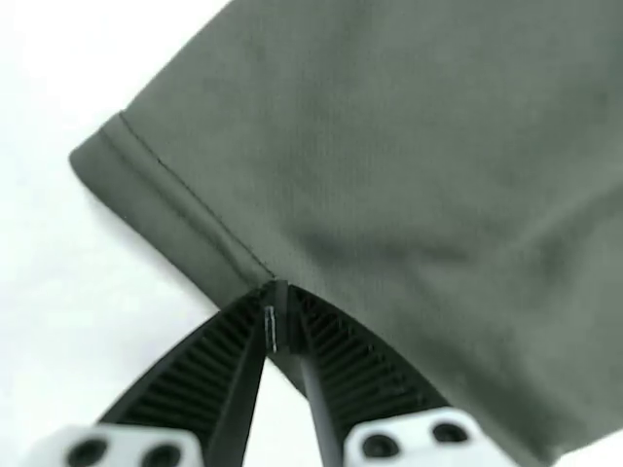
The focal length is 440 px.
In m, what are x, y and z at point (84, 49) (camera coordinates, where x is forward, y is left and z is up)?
(0.128, 0.066, 0.053)

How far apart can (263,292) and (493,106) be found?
8.2 cm

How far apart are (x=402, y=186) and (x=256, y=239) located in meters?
0.046

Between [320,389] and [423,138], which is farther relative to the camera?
[423,138]

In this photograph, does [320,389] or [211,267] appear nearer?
[320,389]

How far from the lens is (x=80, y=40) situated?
12.7 cm

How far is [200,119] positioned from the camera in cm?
12.8

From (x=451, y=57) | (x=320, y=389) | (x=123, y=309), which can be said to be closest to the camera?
(x=320, y=389)

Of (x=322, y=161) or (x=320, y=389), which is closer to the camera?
(x=320, y=389)

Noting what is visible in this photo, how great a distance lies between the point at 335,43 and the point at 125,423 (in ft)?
0.343

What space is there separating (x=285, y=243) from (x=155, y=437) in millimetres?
69

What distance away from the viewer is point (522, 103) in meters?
0.122

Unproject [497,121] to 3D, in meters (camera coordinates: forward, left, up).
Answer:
(0.124, -0.052, 0.031)

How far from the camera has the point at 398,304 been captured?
0.443 ft

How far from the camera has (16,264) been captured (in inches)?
5.65

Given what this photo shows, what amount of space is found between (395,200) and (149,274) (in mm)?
81

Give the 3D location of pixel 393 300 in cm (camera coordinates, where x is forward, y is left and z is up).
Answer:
(13.5, -2.5, -2.0)

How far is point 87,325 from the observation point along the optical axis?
14.6 centimetres

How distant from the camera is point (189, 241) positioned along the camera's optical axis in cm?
13.4

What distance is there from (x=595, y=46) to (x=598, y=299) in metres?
0.071

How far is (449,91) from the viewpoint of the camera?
4.85 inches

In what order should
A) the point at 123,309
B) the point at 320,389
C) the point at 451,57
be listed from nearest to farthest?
the point at 320,389, the point at 451,57, the point at 123,309

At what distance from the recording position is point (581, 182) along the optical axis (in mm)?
124
